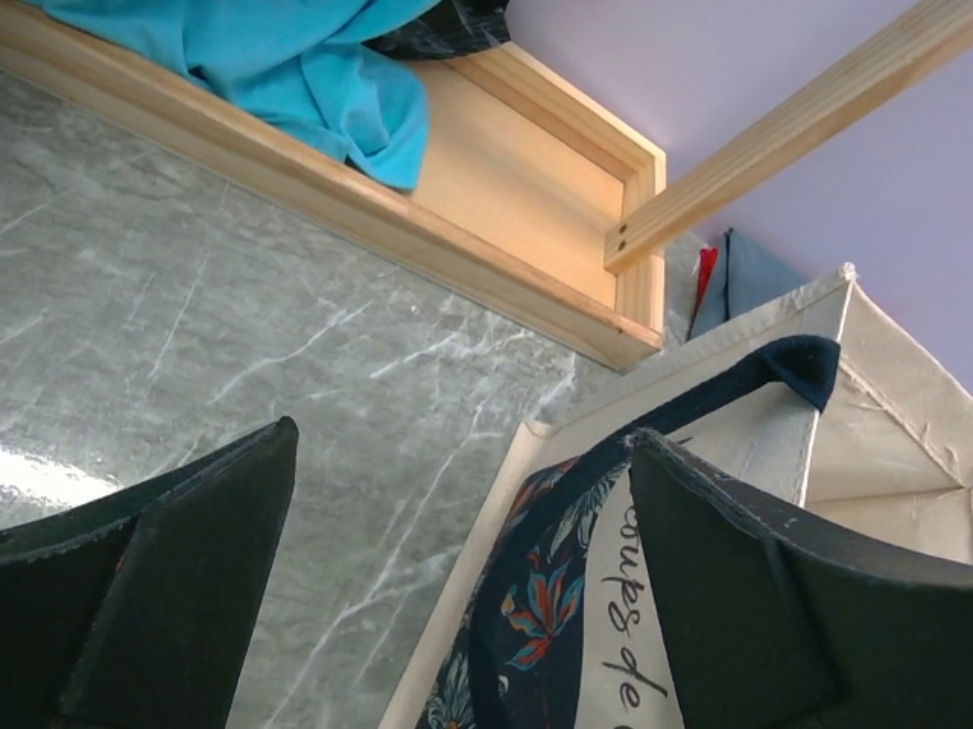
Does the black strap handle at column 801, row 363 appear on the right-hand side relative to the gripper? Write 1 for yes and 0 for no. 1
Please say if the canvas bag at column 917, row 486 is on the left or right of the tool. right
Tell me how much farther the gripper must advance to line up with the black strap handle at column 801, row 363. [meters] 0.058 meters
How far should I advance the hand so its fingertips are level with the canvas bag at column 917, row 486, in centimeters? 6.7 centimeters
